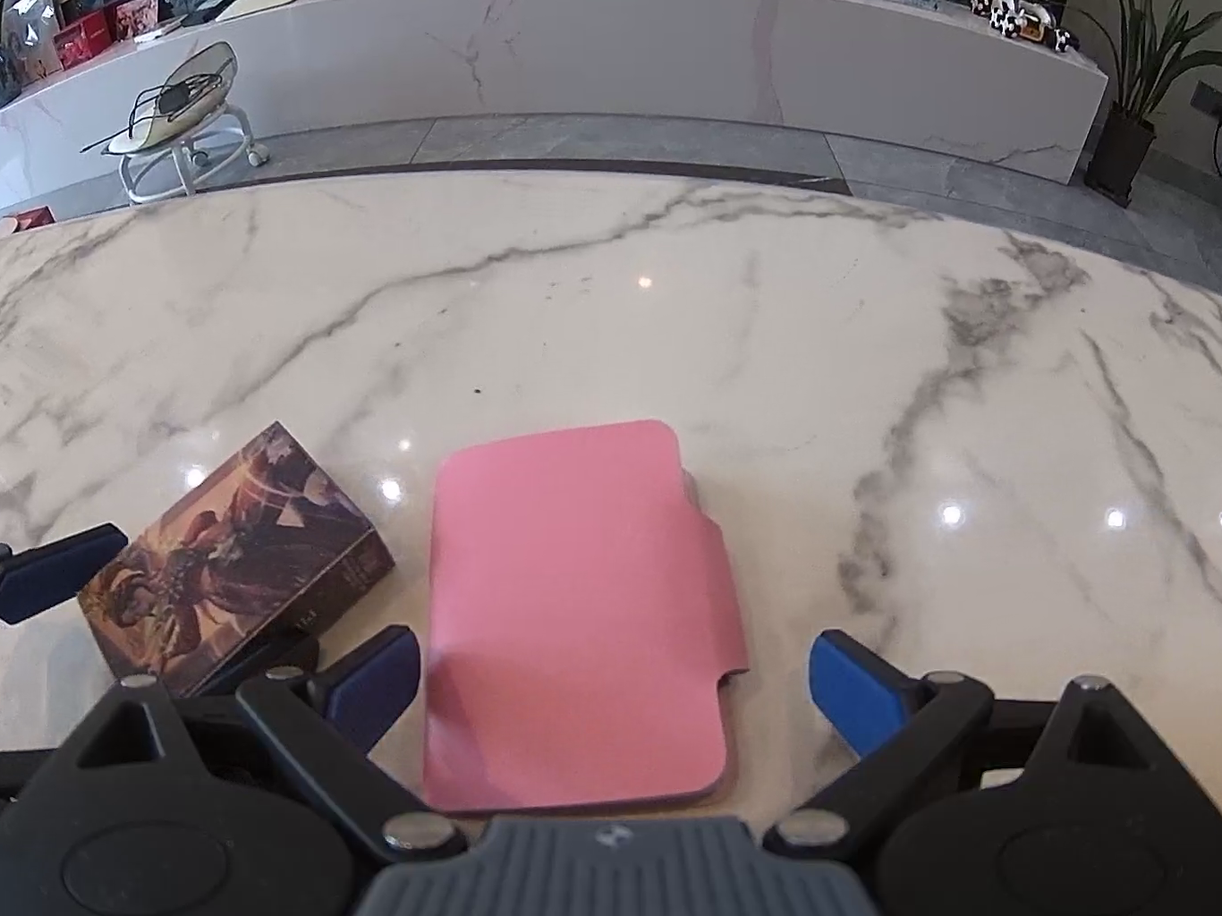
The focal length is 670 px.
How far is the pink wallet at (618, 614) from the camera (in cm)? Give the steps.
Actual size ≈ 7.8 cm
Edge pixels: (428, 622), (740, 609)
Size in pixels = √((740 - 428)² + (622 - 609)²) = 312 px
Depth = focal length · actual size / size in pixels = 670 · 7.8 / 312 = 16.8 cm
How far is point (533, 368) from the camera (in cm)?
23.4
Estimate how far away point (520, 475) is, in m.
0.181
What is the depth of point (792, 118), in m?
1.167
